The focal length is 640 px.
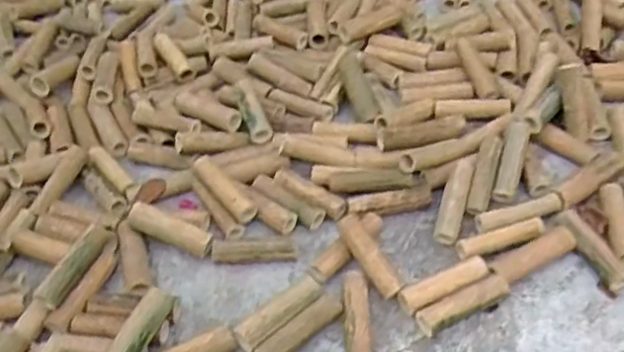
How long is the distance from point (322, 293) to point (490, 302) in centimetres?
32.2

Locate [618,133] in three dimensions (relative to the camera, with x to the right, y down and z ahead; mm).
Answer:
(702, -96, 1457)

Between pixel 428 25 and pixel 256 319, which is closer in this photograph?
pixel 256 319

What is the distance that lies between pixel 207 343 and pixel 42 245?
493 mm

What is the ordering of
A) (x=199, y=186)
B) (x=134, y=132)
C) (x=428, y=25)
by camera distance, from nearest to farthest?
(x=199, y=186), (x=134, y=132), (x=428, y=25)

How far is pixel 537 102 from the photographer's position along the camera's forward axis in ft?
4.870

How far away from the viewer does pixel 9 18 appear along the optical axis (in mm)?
1995

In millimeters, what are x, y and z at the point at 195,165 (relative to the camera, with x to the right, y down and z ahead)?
(-260, -23, 1417)

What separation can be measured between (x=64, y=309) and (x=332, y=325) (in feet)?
1.738

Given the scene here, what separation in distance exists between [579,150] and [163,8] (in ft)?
4.309

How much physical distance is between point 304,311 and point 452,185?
42.6 centimetres

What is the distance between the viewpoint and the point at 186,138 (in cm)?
152.2

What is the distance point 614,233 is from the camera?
129.0 centimetres

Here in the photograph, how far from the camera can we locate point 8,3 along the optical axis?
205.4cm

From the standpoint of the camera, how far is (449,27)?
181.7 centimetres

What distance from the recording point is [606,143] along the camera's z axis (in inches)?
58.30

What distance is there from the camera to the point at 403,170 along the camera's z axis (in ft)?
4.445

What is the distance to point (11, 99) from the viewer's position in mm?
1747

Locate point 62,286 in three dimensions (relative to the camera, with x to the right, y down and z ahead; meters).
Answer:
(-0.491, 0.217, 1.257)

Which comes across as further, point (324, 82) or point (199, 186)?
point (324, 82)

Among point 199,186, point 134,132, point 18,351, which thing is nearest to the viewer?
point 18,351

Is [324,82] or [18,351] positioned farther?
[324,82]

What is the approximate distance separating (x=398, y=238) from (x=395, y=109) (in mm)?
370
